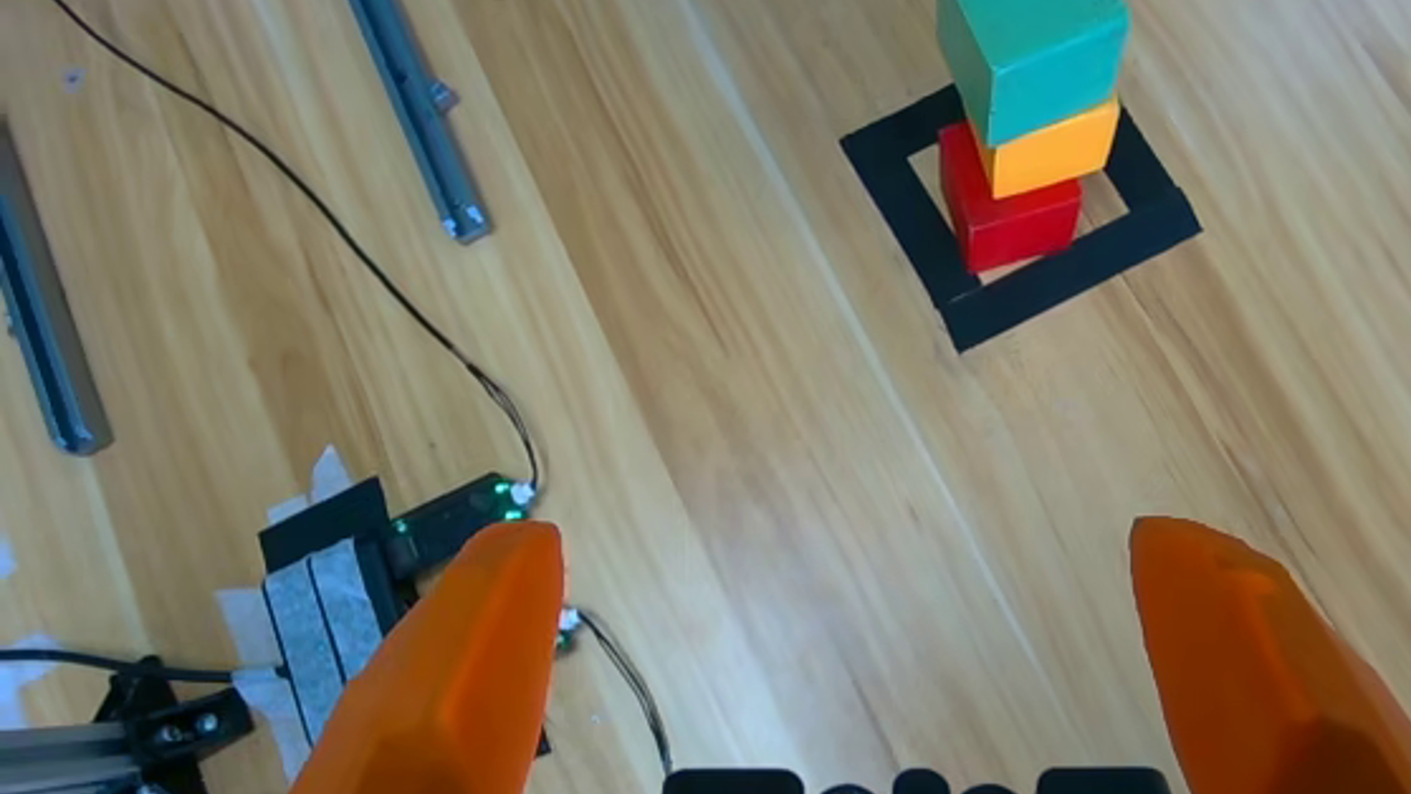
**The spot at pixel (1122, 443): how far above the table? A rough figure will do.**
About 0 mm.

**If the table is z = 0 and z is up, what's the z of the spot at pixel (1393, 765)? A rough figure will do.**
About 263 mm.

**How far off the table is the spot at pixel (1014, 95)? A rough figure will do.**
About 101 mm.

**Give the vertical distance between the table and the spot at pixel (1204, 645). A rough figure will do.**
About 236 mm.

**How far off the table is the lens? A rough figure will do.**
About 366 mm.

